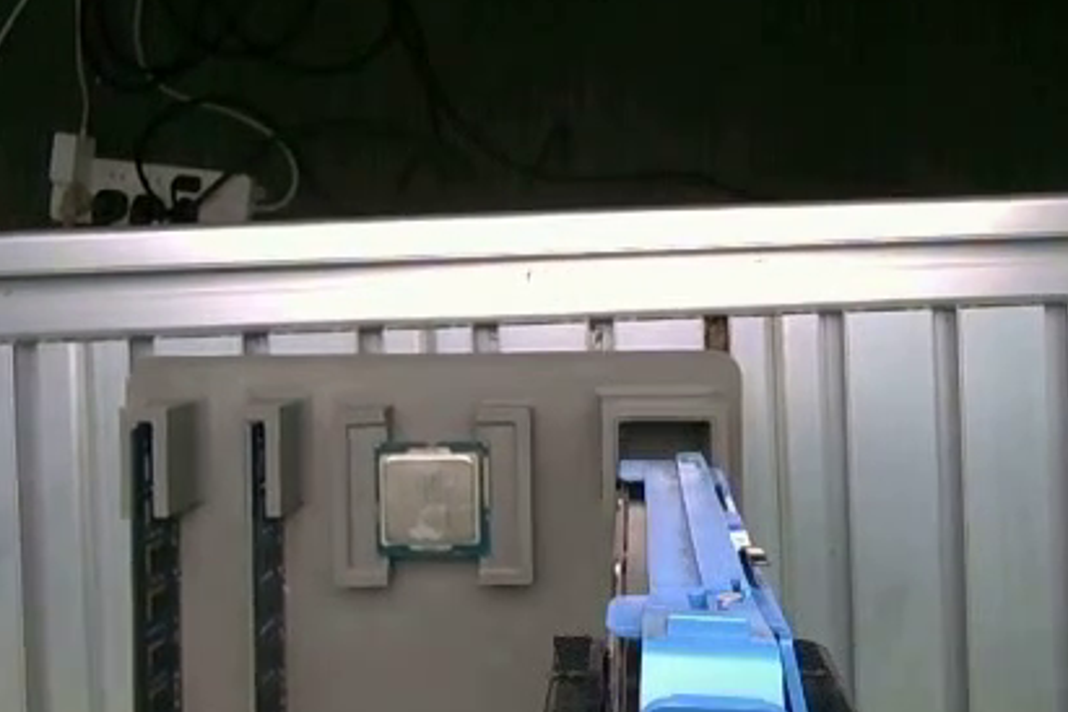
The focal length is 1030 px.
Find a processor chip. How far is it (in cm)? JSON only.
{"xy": [432, 487], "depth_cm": 33.6}
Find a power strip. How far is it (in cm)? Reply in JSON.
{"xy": [97, 193], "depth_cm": 115.9}
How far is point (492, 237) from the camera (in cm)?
35.5
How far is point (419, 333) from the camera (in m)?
0.355
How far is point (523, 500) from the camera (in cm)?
33.9
